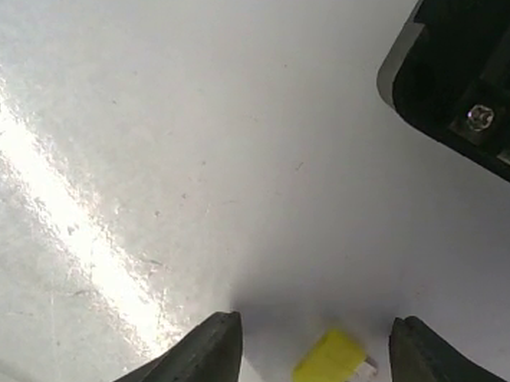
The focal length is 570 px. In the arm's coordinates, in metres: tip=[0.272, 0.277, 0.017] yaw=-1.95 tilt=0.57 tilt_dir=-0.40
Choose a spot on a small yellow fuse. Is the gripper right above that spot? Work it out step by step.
Small yellow fuse: pixel (336, 365)
Going straight down, the gripper lands at: (304, 322)
Offset right in the picture ≈ 0.008 m
Offset up in the picture ≈ -0.013 m
Picture right, in the arm's axes = (cos(yaw), sin(yaw)) = (cos(-1.95), sin(-1.95)) = (-0.370, -0.929)
Picture up, in the arm's axes = (-sin(yaw), cos(yaw)) = (0.929, -0.370)
Move = offset right * picture right + offset up * picture up = 0.008 * (-0.370, -0.929) + (-0.013) * (0.929, -0.370) = (-0.015, -0.003) m
New position = tip + move = (0.272, 0.277) + (-0.015, -0.003) = (0.257, 0.274) m
Distance to move = sqrt((-0.015)^2 + (-0.003)^2) = 0.015 m
Lined up (within 0.02 m)? 0.015 < 0.02, so yes
